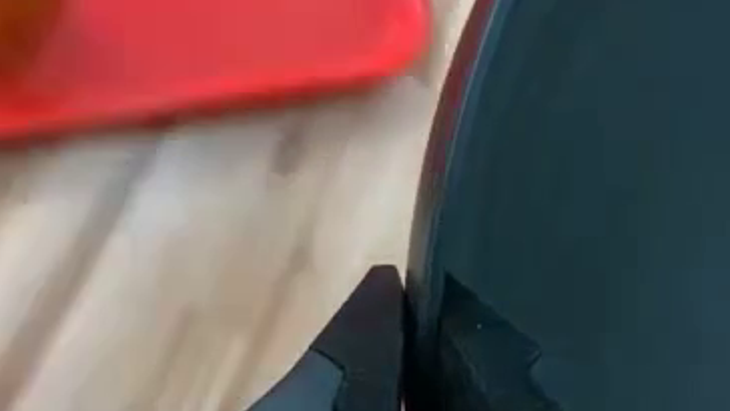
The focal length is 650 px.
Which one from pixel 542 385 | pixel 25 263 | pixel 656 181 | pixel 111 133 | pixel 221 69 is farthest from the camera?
pixel 221 69

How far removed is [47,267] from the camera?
12.34 inches

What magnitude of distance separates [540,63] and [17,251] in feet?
0.92

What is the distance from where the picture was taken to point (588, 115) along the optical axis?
12.8cm

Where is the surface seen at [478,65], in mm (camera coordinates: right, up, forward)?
(16, 20, 90)

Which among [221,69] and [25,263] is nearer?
[25,263]

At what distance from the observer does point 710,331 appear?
0.490 ft

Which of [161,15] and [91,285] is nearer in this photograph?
[91,285]

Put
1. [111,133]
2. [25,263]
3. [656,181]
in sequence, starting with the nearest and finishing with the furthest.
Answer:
[656,181] < [25,263] < [111,133]

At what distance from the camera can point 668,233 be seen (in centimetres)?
14.1

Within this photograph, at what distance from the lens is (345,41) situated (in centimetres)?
43.6

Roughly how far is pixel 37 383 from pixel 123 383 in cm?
3.9

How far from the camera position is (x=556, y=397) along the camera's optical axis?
65mm

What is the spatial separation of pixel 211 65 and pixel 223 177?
69 mm

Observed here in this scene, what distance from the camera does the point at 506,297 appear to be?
0.404 feet

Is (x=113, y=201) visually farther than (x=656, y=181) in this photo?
Yes

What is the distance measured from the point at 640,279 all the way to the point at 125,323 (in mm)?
262

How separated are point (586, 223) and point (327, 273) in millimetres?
269

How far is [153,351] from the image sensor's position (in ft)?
1.08

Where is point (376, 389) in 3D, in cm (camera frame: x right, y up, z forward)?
(0.1, -1.8, 6.6)

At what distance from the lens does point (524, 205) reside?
12.4 cm

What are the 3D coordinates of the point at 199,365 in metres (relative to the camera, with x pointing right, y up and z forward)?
(-0.086, -0.083, 0.339)

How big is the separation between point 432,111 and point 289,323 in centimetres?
18.5
